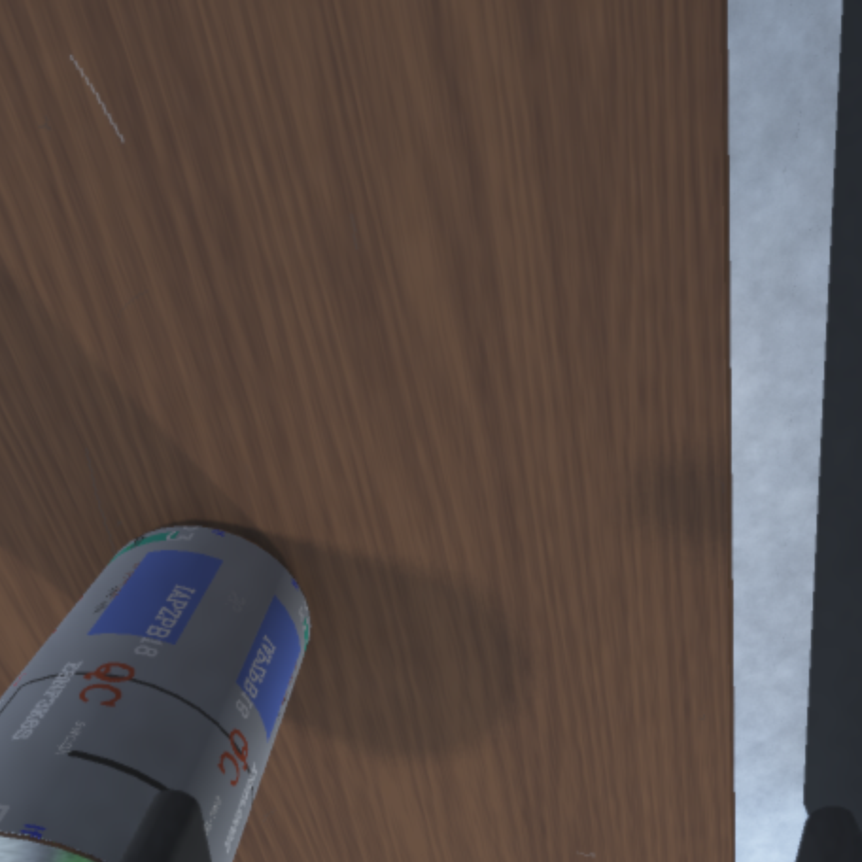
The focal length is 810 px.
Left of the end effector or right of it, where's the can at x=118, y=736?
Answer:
Going by the photo, left.
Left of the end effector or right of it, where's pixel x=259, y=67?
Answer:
Going by the photo, left.
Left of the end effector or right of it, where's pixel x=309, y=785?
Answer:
Going by the photo, left.
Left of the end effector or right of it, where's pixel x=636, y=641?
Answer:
Going by the photo, right.
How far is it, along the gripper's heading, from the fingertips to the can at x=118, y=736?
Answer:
Still 4.7 cm.
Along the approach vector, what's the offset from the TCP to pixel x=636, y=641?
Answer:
Estimated 14.1 cm.
